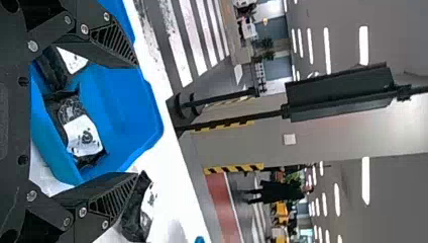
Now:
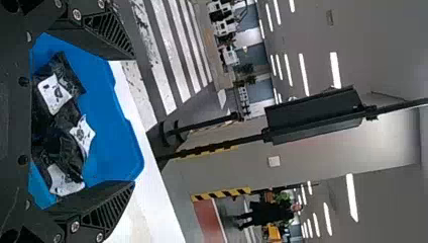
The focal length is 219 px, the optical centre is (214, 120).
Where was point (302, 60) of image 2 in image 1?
[327, 34]
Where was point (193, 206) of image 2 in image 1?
[205, 178]
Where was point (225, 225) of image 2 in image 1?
[235, 198]
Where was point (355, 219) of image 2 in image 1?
[366, 202]
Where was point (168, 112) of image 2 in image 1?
[184, 85]
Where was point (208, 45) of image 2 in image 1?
[227, 16]
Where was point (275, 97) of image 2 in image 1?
[293, 75]
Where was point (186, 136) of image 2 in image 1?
[201, 109]
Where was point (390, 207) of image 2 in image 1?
[406, 192]
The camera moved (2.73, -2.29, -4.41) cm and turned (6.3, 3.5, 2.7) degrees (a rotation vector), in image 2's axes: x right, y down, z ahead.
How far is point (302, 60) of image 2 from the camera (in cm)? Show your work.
Match in image 1: (327, 34)
Lens distortion: small
Without the rotation = (327, 34) rotated by (-6.3, -3.5, -2.7) degrees = (304, 58)
Disparity in x = 304 - 302 = 2 px, too small to triangulate
Depth ≈ 615.1 cm
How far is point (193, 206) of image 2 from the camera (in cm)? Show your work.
Match in image 1: (205, 178)
Lens distortion: small
Without the rotation = (205, 178) rotated by (-6.3, -3.5, -2.7) degrees = (194, 206)
Disparity in x = 194 - 193 = 1 px, too small to triangulate
Depth ≈ 289.2 cm
